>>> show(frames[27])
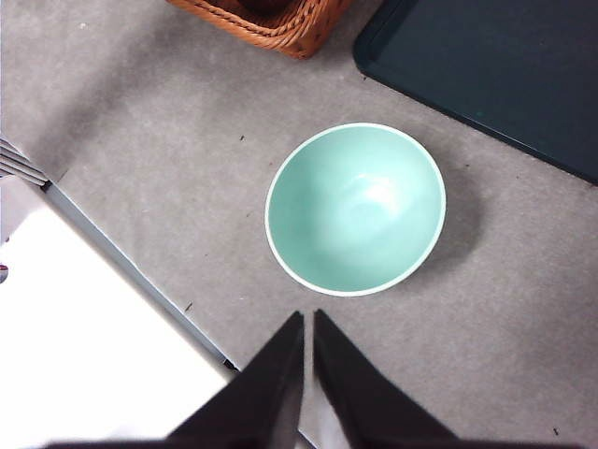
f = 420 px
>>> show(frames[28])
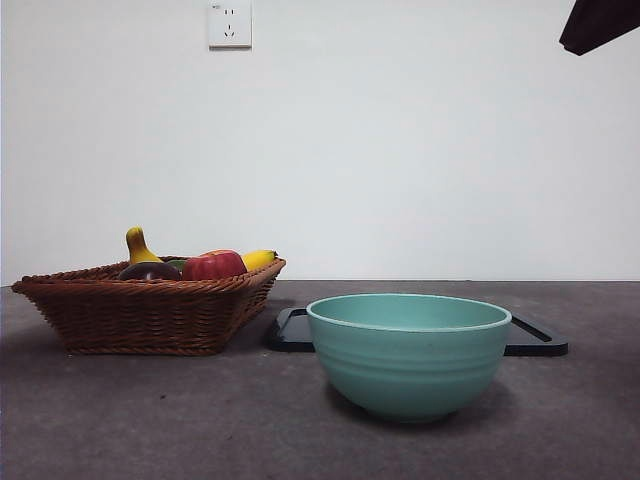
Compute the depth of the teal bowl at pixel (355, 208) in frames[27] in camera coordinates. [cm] 33
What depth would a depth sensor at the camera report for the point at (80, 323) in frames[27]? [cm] 39
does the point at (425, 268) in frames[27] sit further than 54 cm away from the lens no
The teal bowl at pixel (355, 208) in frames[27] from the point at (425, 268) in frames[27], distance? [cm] 7
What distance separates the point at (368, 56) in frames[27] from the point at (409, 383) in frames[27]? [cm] 26
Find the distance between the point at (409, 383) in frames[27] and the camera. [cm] 28
